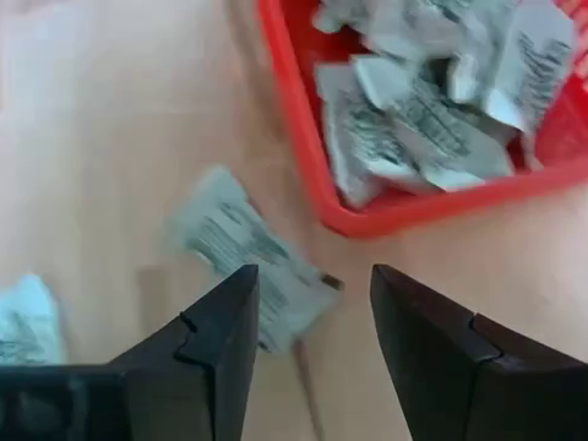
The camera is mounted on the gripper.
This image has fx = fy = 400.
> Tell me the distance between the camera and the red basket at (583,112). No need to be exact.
133 millimeters
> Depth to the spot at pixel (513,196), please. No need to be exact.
77 millimeters
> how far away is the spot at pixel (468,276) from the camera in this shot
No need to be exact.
124 millimeters
